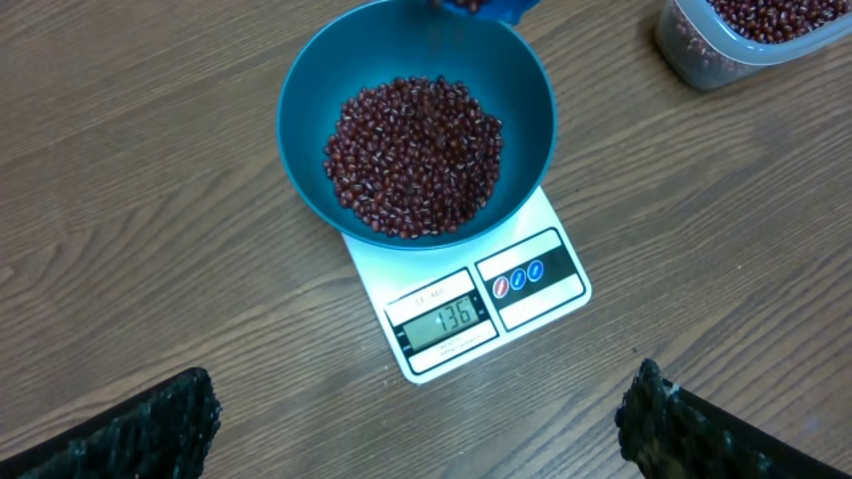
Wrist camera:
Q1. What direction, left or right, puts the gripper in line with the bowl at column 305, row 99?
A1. Left

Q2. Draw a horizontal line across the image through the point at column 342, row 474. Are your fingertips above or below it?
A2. Above

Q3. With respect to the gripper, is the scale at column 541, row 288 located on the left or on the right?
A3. Right

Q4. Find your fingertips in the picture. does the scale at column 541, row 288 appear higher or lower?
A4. Higher

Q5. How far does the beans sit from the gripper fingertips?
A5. 22.7 centimeters

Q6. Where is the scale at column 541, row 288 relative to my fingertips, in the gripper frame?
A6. 8.5 centimeters right, 10.1 centimeters down, 20.2 centimeters forward

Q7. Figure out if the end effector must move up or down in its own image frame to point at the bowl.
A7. Up

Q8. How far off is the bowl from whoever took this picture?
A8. 28.4 centimeters

